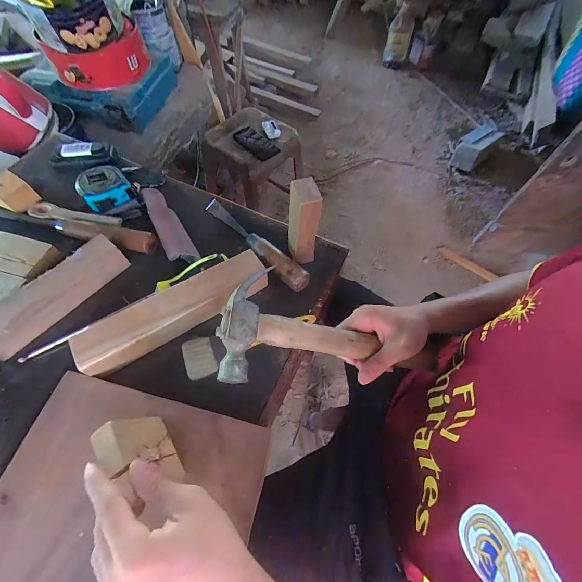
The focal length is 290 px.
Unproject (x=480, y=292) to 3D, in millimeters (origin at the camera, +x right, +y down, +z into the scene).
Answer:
(259, 2, 400)

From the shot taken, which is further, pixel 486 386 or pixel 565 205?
pixel 565 205

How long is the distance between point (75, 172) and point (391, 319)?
59.2cm

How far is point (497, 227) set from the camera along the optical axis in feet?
3.753

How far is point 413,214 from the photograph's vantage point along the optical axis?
1.489m

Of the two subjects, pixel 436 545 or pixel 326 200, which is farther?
pixel 326 200

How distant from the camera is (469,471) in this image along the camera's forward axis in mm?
227

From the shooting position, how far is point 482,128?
180.0cm

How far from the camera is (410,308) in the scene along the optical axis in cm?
36.9

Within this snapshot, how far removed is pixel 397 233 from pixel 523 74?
153.7 centimetres

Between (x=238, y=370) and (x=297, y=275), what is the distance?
0.183 metres

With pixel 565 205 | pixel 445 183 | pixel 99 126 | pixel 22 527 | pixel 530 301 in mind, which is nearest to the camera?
pixel 530 301

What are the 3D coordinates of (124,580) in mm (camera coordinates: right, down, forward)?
(-107, 185, 188)

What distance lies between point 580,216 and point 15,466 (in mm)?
1565

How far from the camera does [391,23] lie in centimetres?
209.2

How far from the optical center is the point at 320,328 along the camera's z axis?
1.073ft

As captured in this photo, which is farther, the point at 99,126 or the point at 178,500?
the point at 99,126

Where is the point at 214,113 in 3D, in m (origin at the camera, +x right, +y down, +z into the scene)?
(-0.292, -0.677, 1.118)

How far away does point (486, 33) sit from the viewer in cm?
145.3

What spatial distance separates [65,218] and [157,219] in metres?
0.135

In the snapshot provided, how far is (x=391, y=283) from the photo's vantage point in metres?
1.311

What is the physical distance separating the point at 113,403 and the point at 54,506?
10.1 centimetres

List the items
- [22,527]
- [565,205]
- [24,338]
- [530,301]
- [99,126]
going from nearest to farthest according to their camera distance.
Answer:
1. [530,301]
2. [22,527]
3. [24,338]
4. [99,126]
5. [565,205]
